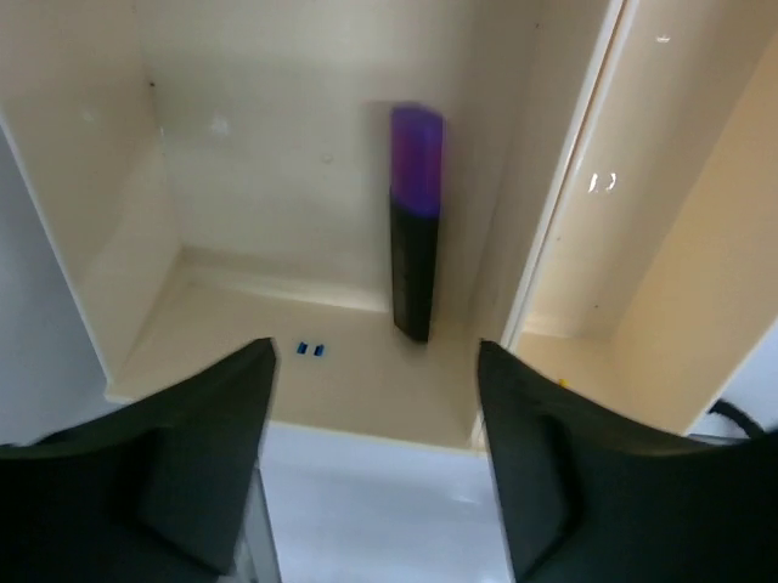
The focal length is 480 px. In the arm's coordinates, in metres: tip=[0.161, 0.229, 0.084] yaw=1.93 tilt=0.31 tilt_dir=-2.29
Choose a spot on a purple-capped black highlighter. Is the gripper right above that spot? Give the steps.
Purple-capped black highlighter: pixel (417, 126)
Spot straight below the gripper: (399, 252)
Offset right in the image ≈ 0.007 m
Offset up in the image ≈ 0.052 m
Image right, in the arm's axes = (cos(yaw), sin(yaw)) = (cos(1.93), sin(1.93)) = (-0.352, 0.936)
Image up, in the arm's axes = (-sin(yaw), cos(yaw)) = (-0.936, -0.352)
Move = offset right · image right + offset up · image up = 0.007 · (-0.352, 0.936) + 0.052 · (-0.936, -0.352) = (-0.051, -0.012) m
Target = tip + move = (0.161, 0.229) + (-0.051, -0.012) = (0.110, 0.217) m
Distance to move = √((-0.051)² + (-0.012)²) = 0.052 m
Lined up (within 0.02 m)? 0.052 ≥ 0.02, so no
